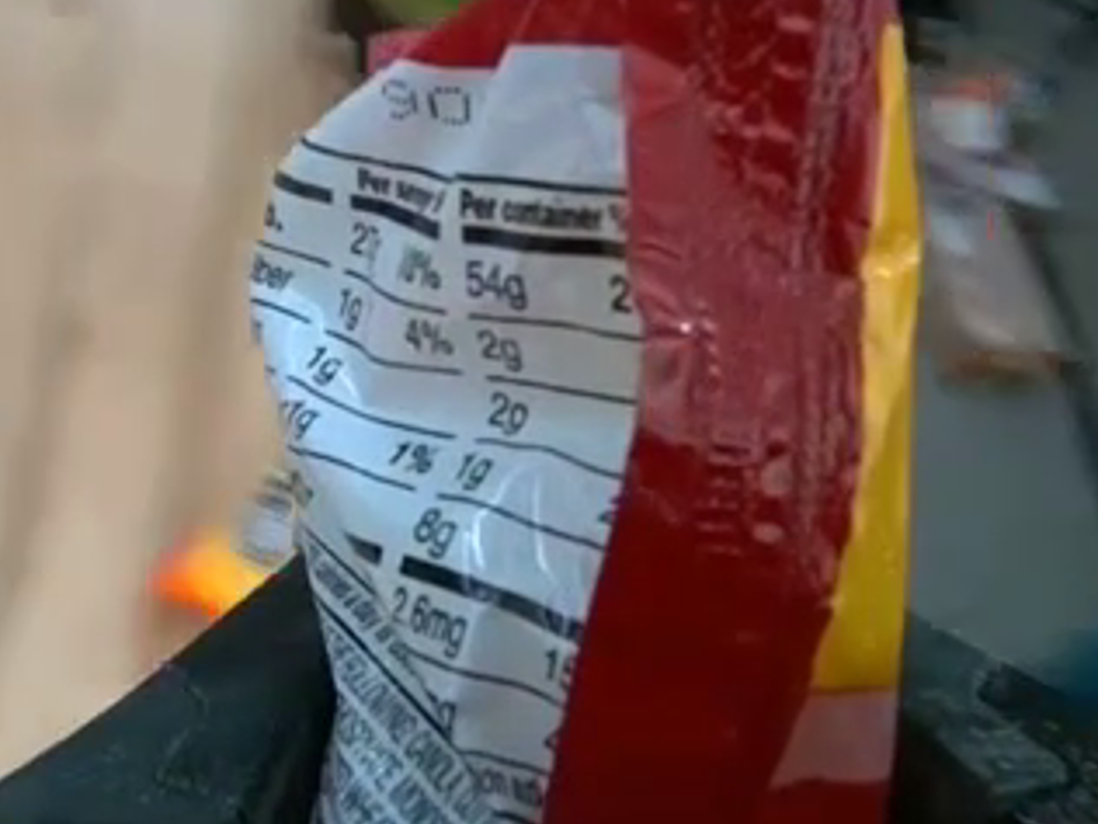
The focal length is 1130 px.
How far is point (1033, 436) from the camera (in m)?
2.04
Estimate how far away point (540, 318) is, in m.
0.06
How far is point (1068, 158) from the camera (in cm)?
260.2
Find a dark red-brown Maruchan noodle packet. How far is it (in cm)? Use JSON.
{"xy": [588, 248], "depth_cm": 6.3}
